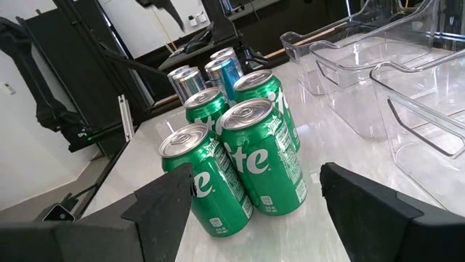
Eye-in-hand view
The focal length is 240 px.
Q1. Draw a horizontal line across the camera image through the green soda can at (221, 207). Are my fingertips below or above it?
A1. above

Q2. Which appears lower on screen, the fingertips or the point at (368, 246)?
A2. the point at (368, 246)

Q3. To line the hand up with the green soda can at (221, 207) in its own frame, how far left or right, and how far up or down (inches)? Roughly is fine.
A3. left by 1, then down by 4

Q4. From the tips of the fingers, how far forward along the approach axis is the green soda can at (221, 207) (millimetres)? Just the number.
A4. 100

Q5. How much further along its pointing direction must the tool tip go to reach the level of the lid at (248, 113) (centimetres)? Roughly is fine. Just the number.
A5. 12

